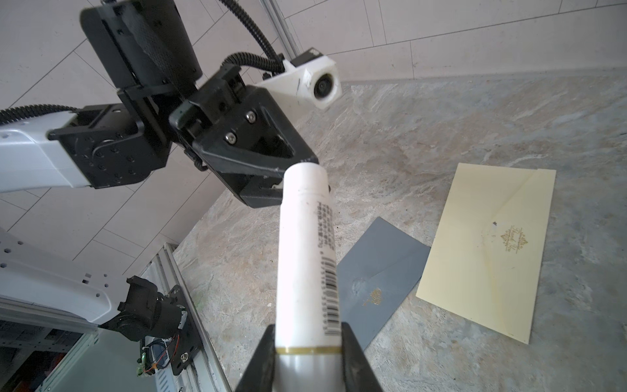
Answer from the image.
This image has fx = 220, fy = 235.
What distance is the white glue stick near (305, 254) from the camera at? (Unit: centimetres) 8.4 cm.
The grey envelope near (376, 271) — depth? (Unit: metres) 0.344 m.
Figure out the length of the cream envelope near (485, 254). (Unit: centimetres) 22.0 cm.
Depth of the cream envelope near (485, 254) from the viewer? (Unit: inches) 11.2 in.
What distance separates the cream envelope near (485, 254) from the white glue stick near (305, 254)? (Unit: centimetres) 31.3 cm.
